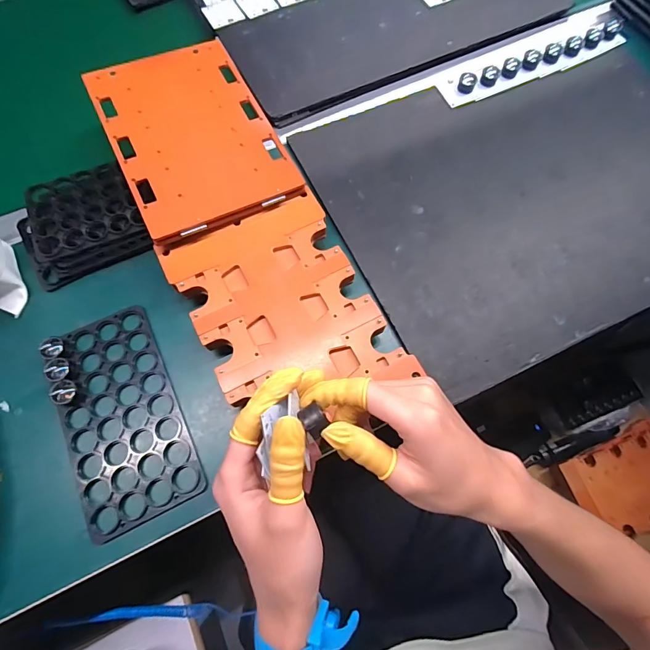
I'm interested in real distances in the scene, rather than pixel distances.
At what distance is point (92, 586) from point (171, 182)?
34.86 inches

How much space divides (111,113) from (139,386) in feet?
0.96

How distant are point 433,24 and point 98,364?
0.60 metres

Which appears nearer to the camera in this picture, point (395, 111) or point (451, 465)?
point (451, 465)

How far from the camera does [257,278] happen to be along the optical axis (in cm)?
36.6

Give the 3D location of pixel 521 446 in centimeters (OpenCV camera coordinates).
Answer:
(43.4, 26.9, 83.4)

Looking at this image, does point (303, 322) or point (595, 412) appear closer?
point (303, 322)

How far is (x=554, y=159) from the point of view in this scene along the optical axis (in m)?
0.46

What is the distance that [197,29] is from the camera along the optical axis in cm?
55.7

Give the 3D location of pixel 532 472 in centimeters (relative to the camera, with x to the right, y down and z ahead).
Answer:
(46.9, 33.3, 85.3)

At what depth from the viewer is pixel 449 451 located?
232 mm

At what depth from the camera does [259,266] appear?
0.37m

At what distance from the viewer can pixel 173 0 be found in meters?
0.56

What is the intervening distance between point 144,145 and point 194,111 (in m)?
0.07

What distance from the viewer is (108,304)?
0.39 m

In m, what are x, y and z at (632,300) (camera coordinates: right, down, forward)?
(0.316, -0.026, 0.387)

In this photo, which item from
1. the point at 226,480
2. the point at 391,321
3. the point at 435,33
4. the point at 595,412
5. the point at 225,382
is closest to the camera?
the point at 226,480

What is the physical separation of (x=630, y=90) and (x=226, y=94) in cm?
51.2

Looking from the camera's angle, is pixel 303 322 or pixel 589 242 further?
pixel 589 242

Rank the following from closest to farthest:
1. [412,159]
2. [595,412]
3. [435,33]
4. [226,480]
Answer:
[226,480] → [412,159] → [435,33] → [595,412]

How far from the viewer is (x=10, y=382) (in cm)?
36.2

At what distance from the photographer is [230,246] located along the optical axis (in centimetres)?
37.7

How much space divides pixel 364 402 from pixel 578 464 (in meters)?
0.78
